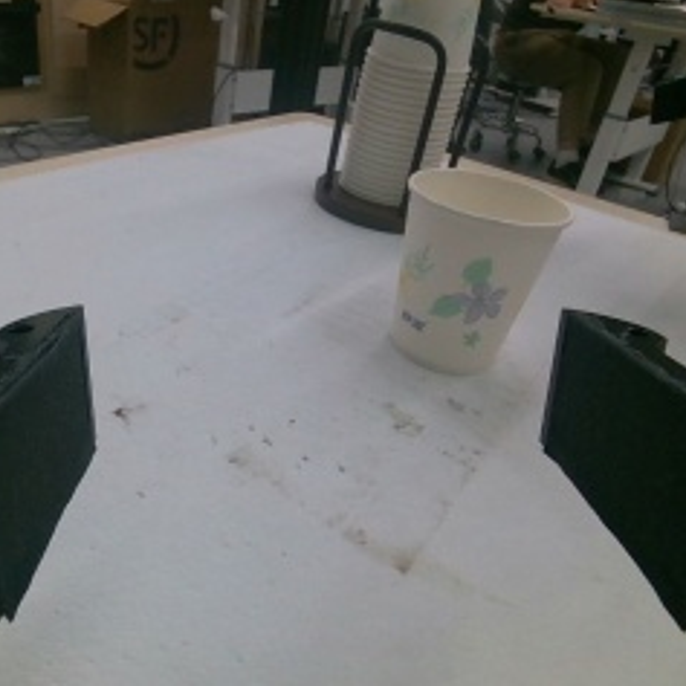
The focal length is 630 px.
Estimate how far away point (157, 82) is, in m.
2.545
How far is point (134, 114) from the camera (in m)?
2.549
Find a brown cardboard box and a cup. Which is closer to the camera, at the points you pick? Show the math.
Brown cardboard box: at (154, 33), depth: about 244.5 cm
Cup: at (487, 221), depth: about 25.5 cm
Compare the depths: 25.5 < 244.5
Closer: cup
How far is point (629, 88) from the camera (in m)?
2.366
